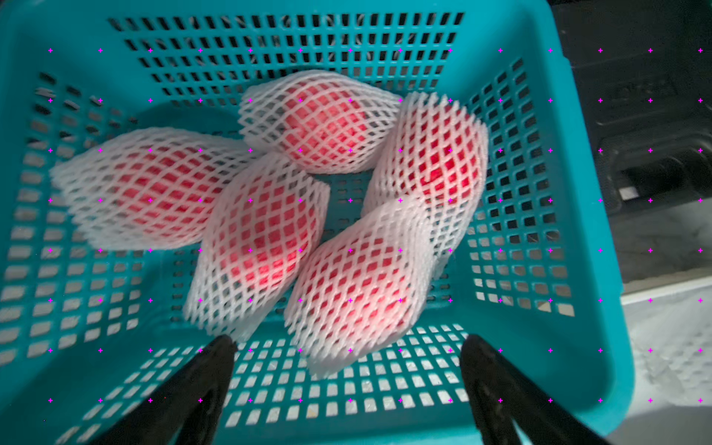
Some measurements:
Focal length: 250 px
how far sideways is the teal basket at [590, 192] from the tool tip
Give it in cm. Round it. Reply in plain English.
Close to 14 centimeters right.
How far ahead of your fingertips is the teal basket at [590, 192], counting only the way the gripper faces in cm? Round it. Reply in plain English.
7 centimeters more.
